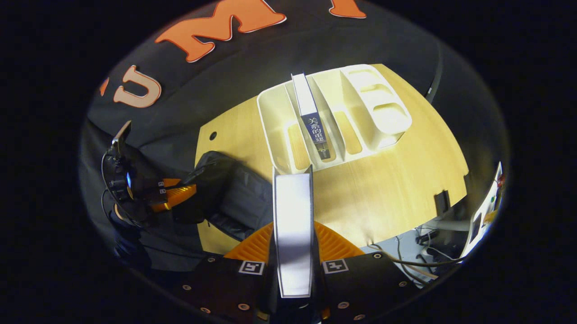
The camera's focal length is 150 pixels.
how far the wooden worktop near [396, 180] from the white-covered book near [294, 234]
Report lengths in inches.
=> 14.9 inches.
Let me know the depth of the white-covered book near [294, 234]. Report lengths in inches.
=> 4.0 inches.
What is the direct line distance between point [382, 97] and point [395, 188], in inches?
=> 10.9 inches.
